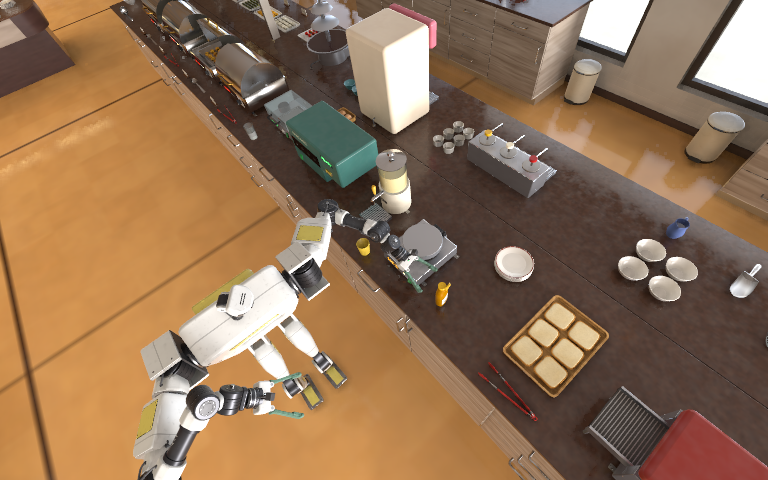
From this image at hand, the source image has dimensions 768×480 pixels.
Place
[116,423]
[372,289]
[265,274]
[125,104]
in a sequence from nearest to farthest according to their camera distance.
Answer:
[265,274]
[372,289]
[116,423]
[125,104]

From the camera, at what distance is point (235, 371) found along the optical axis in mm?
2639

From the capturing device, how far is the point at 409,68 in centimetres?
224.7

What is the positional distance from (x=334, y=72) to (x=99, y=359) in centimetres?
297.0

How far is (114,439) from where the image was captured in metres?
2.47

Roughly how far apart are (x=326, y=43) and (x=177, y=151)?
224.6cm

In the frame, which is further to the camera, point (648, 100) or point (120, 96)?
point (120, 96)

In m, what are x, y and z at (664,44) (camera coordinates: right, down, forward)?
(2.451, -1.708, 3.165)

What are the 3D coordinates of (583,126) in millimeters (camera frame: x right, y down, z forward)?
(2004, -1140, 3638)

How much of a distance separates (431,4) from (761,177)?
11.250 ft

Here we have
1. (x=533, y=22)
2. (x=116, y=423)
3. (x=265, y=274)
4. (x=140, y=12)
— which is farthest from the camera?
(x=140, y=12)

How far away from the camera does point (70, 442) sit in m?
2.49

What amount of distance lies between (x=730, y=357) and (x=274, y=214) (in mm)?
3238

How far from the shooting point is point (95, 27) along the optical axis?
629.9cm

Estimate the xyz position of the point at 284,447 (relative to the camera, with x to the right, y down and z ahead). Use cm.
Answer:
(-63.9, 133.3, 232.7)

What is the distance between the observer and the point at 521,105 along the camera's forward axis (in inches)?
154.32

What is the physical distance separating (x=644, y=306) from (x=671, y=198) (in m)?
1.93

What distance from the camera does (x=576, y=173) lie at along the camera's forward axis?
7.173 feet

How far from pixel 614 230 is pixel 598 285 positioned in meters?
0.37

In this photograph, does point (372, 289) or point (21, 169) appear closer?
point (372, 289)

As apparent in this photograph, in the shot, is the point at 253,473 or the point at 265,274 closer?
the point at 265,274

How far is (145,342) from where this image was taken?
2.85m

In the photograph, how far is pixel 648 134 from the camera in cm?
348.1
